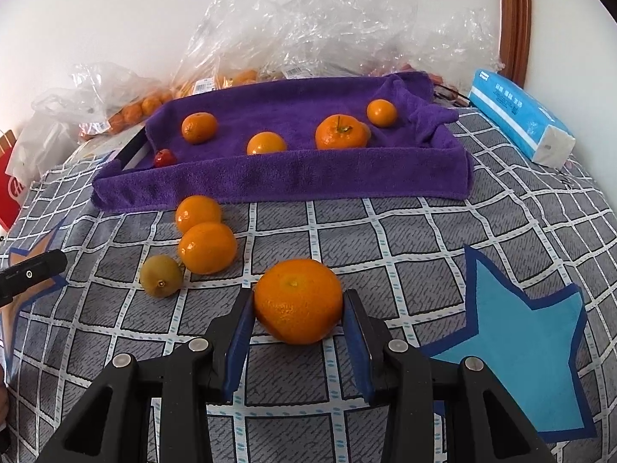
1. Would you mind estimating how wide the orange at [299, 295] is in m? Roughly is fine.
My estimate is 0.04 m.
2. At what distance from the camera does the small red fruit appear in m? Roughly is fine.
Depth: 0.23 m.
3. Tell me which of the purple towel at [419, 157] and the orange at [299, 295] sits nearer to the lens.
I'd say the orange.
